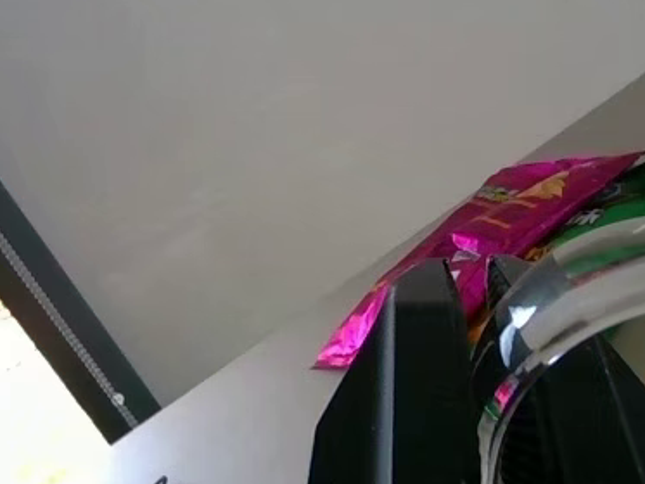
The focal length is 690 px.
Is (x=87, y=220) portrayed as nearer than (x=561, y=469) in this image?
No

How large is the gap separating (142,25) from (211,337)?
11.43 inches

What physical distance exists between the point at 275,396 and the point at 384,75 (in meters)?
0.374

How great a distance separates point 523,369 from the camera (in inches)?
2.68

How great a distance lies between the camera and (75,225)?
2.032 ft

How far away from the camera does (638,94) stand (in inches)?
24.09

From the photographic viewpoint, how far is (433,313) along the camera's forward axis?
0.240 ft

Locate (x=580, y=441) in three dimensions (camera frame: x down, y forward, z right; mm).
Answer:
(18, 61, 24)

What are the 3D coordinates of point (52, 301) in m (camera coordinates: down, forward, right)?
(0.051, 0.618, -0.230)

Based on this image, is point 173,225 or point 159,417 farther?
point 173,225

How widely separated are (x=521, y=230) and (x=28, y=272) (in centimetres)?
43.7

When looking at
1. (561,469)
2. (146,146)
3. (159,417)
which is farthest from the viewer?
(146,146)

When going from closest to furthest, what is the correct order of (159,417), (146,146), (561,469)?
(561,469) → (159,417) → (146,146)

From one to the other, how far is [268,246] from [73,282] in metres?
0.174

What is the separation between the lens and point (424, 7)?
699 mm

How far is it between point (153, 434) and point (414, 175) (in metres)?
0.362

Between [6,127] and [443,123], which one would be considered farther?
[443,123]

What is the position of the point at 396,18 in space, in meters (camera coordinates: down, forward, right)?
(-0.231, 0.691, 0.077)

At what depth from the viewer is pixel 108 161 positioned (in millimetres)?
622

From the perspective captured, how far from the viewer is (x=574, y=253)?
0.077 meters

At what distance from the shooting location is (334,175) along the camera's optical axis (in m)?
0.684

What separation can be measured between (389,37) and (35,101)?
33.6 centimetres

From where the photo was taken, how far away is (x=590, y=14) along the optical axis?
2.492 ft
